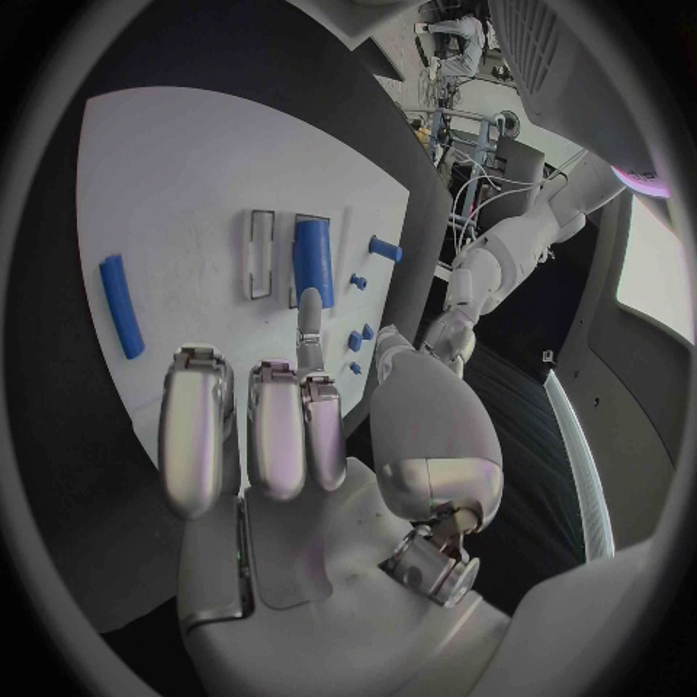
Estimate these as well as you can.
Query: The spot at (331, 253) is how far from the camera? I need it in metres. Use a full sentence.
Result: Looking through the camera, the spot at (331, 253) is about 0.207m away.
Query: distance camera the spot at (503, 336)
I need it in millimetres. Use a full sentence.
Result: In camera coordinates, the spot at (503, 336) has a depth of 2016mm.
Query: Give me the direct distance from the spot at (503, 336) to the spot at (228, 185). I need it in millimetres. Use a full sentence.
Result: Measured in 3D, the distance from the spot at (503, 336) to the spot at (228, 185) is 2860mm.
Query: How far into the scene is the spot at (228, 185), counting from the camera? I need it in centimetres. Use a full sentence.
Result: The camera sees the spot at (228, 185) at a depth of 10.3cm.
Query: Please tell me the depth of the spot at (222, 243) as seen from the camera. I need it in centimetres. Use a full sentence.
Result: Relative to the camera, the spot at (222, 243) sits at a depth of 11.8cm.
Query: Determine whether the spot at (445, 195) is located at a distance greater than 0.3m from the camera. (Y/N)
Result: Y
